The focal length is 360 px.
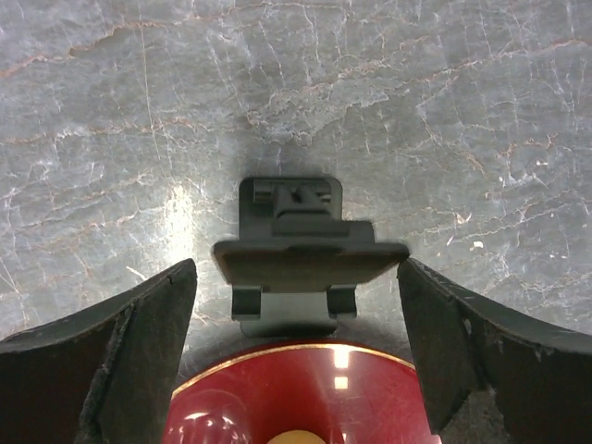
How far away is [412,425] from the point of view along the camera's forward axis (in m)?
0.288

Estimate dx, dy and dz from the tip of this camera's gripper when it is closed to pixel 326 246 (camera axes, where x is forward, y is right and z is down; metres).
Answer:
(-0.031, 0.010, -0.011)

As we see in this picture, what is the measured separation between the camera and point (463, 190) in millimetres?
267

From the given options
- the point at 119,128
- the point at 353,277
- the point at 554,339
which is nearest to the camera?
the point at 554,339

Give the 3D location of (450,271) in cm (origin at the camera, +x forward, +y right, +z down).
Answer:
(27.7, 11.4, 3.7)

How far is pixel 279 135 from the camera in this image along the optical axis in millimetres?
246

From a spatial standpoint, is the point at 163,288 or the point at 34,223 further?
the point at 34,223

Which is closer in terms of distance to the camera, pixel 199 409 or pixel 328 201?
pixel 328 201

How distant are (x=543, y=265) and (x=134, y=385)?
302 millimetres

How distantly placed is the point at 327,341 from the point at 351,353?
0.027m

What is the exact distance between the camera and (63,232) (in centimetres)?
24.1

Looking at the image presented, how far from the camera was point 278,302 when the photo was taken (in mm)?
262

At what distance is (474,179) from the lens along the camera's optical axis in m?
0.266

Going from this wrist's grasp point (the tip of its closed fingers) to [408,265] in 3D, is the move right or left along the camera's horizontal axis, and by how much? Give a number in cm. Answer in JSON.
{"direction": "right", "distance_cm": 4.2}

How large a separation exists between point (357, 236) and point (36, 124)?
225 mm

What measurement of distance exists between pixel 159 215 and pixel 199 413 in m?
0.146

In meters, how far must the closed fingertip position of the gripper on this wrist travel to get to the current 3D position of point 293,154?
0.120

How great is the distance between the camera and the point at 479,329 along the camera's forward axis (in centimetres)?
8.2

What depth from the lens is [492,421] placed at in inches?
3.05

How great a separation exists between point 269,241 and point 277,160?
5.62 inches

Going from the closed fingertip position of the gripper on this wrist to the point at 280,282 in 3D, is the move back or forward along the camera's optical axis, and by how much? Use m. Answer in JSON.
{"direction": "forward", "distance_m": 0.020}

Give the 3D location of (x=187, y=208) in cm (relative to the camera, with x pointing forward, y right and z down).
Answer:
(24.8, -7.8, -1.0)

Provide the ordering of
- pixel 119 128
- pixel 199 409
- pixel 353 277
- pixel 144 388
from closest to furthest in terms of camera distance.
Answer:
1. pixel 144 388
2. pixel 353 277
3. pixel 119 128
4. pixel 199 409

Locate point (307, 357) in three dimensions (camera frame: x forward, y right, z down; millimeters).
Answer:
(267, 4, 99)

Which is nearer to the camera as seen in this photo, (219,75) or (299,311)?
(219,75)

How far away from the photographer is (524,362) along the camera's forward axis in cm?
6.6

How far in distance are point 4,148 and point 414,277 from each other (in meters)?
0.260
